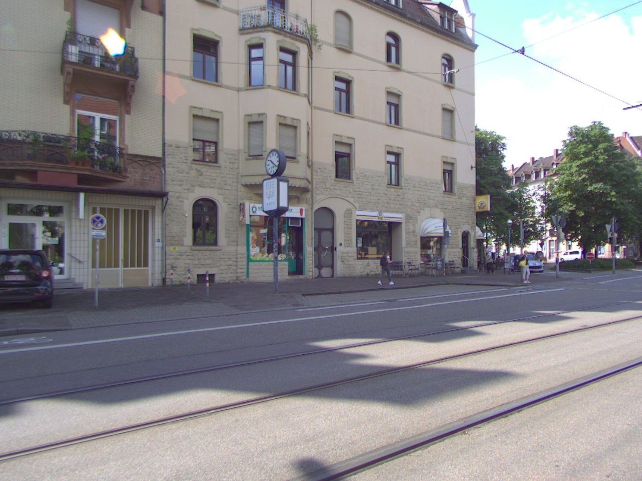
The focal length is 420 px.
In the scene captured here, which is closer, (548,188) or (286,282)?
(286,282)

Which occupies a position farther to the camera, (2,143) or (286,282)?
(286,282)

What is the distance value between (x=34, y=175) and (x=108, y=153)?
9.75ft

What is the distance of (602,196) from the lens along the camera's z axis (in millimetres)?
38125

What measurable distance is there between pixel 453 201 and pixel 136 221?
1996 centimetres

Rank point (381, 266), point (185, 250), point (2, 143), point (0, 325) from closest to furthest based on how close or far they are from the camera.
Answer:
point (0, 325) < point (2, 143) < point (185, 250) < point (381, 266)

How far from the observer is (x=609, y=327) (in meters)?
8.10

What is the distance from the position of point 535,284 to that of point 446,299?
28.7 feet

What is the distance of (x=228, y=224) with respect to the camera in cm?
1909

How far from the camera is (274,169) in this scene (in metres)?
15.5

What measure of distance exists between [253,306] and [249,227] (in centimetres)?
1140

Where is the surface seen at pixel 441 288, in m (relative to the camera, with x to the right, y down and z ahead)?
(5.15, 1.98, 18.17)

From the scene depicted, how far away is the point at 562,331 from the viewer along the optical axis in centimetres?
767

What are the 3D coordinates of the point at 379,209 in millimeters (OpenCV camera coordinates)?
(3354, -1736, 24444)

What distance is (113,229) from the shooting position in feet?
54.5

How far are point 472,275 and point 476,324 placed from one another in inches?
647

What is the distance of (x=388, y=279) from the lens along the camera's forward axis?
1993cm

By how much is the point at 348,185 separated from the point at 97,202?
12.3 meters

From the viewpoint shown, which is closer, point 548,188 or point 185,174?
point 185,174

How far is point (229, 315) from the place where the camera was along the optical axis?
35.6 feet

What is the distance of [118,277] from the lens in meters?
16.6

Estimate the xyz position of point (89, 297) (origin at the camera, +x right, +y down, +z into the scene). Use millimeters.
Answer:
(-7002, 1666, 12768)

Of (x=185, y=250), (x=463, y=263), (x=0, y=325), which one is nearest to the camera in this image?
(x=0, y=325)
